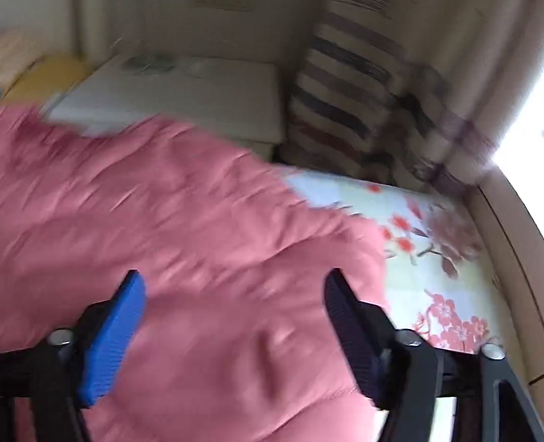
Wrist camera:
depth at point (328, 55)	59.4 cm
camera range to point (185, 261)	14.8 cm
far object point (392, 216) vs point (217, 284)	point (392, 216)
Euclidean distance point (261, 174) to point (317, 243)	6.0 cm
